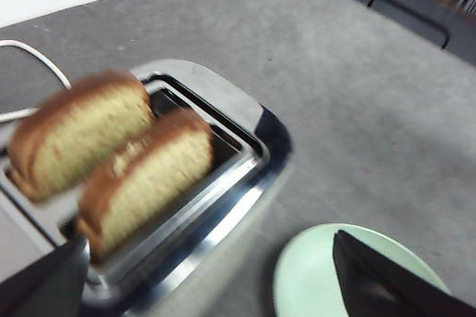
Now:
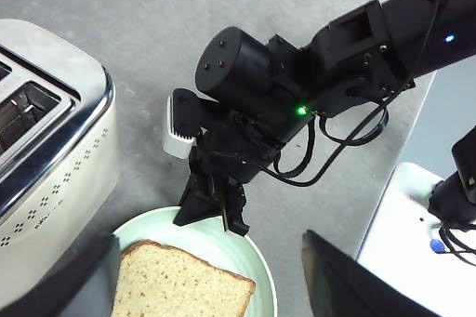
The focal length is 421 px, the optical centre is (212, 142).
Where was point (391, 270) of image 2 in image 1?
out of view
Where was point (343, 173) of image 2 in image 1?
out of view
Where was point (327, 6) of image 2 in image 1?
[448, 111]
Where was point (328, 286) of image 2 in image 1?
on the gripper
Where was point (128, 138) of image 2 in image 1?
hidden
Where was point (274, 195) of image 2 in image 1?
hidden
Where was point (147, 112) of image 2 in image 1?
hidden
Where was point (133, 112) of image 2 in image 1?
hidden
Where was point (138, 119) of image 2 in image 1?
hidden
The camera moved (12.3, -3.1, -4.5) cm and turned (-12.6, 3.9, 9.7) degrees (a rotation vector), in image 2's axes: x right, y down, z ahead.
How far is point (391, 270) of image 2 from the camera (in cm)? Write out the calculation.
In image 1: out of view, so can't triangulate
Depth by eye ≈ 51.5 cm
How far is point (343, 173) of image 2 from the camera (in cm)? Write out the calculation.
In image 1: out of view, so can't triangulate
Depth by eye ≈ 58.6 cm
